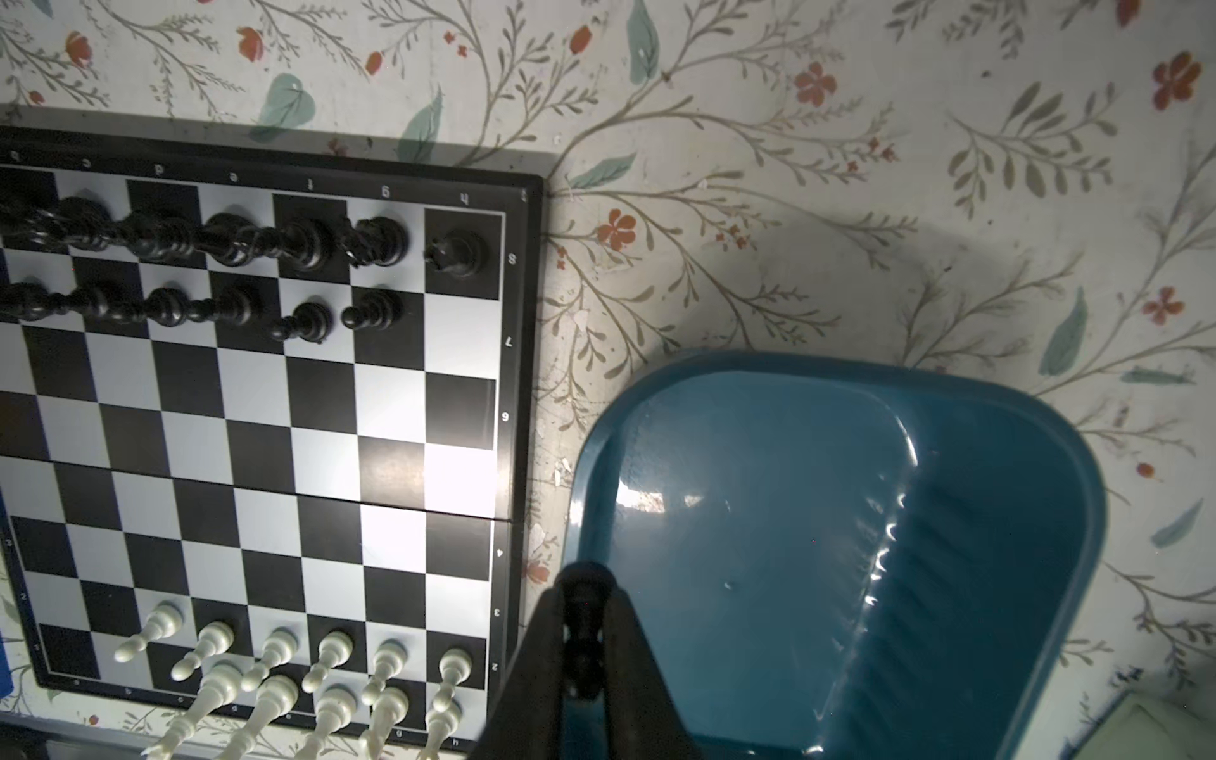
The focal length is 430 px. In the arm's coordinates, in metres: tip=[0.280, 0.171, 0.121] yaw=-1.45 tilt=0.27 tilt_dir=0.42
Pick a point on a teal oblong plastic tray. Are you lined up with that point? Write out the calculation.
Teal oblong plastic tray: at (842, 524)
Going straight down, the gripper lands at: (582, 614)
Offset right in the image: about 0.114 m
Offset up in the image: about -0.039 m (measured in the arm's xy plane; from this camera angle, the point appears above the landing spot)
Image right, in the arm's axes = (cos(yaw), sin(yaw)) = (cos(-1.45), sin(-1.45)) = (0.121, -0.993)
Image up, in the arm's axes = (-sin(yaw), cos(yaw)) = (0.993, 0.121)
Move = offset right * image right + offset up * image up = 0.114 * (0.121, -0.993) + (-0.039) * (0.993, 0.121) = (-0.025, -0.118) m
New position = tip + move = (0.280, 0.171) + (-0.025, -0.118) = (0.255, 0.053) m
Distance to move = sqrt((-0.025)^2 + (-0.118)^2) = 0.121 m
Lined up (within 0.02 m)? 0.121 >= 0.02, so no
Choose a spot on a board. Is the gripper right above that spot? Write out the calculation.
Board: at (259, 481)
Going straight down, the gripper lands at: (582, 614)
Offset right in the image: about -0.163 m
Offset up in the image: about -0.021 m (measured in the arm's xy plane; from this camera angle, the point appears above the landing spot)
Image right, in the arm's axes = (cos(yaw), sin(yaw)) = (cos(-1.45), sin(-1.45)) = (0.121, -0.993)
Image up, in the arm's axes = (-sin(yaw), cos(yaw)) = (0.993, 0.121)
Move = offset right * image right + offset up * image up = -0.163 * (0.121, -0.993) + (-0.021) * (0.993, 0.121) = (-0.041, 0.159) m
New position = tip + move = (0.280, 0.171) + (-0.041, 0.159) = (0.239, 0.330) m
Distance to move = sqrt((-0.041)^2 + 0.159^2) = 0.164 m
Lined up (within 0.02 m)? 0.164 >= 0.02, so no
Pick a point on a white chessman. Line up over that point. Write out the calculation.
White chessman: at (162, 624)
Going straight down, the gripper lands at: (582, 614)
Offset right in the image: about -0.225 m
Offset up in the image: about -0.095 m
Image right, in the arm's axes = (cos(yaw), sin(yaw)) = (cos(-1.45), sin(-1.45)) = (0.121, -0.993)
Image up, in the arm's axes = (-sin(yaw), cos(yaw)) = (0.993, 0.121)
Move = offset right * image right + offset up * image up = -0.225 * (0.121, -0.993) + (-0.095) * (0.993, 0.121) = (-0.122, 0.212) m
New position = tip + move = (0.280, 0.171) + (-0.122, 0.212) = (0.158, 0.383) m
Distance to move = sqrt((-0.122)^2 + 0.212^2) = 0.245 m
Already lined up (within 0.02 m)? 0.245 >= 0.02, so no
